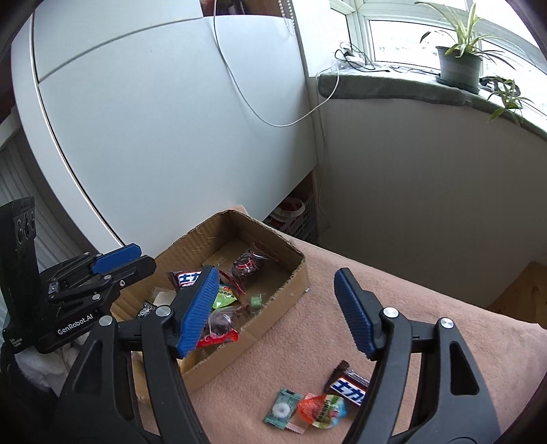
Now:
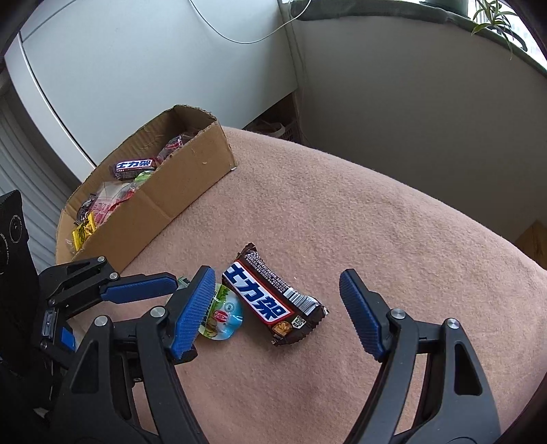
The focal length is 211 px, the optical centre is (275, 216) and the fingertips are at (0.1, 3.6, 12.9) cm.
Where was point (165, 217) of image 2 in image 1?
[253, 340]
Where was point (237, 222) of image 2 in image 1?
[325, 343]
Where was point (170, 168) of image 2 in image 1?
[269, 307]
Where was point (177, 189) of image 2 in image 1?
[269, 319]
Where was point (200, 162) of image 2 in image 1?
[288, 295]
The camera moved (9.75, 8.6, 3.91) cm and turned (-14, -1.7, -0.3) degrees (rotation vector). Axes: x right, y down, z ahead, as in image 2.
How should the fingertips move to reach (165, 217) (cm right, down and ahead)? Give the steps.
In image 1: (253, 340)
Lens distortion: too large to triangulate
Depth ≈ 20.1 cm
Right of the camera ≈ -11.5 cm
Down from the camera ≈ 0.2 cm
Offset = (right, down, depth) - fingertips = (-11.5, 0.2, 20.1) - (0.1, 3.6, 12.9) = (-11.6, -3.4, 7.2) cm
Between the fingers? no
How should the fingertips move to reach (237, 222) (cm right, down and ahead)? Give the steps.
In image 1: (325, 343)
Lens distortion: too large to triangulate
Depth ≈ 19.2 cm
Right of the camera = (x - centre x) × depth / focal length = (237 - 275) × 19.2 / 211 = -3.5 cm
Down from the camera = (y - centre y) × depth / focal length = (222 - 216) × 19.2 / 211 = 0.5 cm
Offset = (right, down, depth) - fingertips = (-3.5, 0.5, 19.2) - (0.1, 3.6, 12.9) = (-3.6, -3.1, 6.3) cm
Between the fingers? no
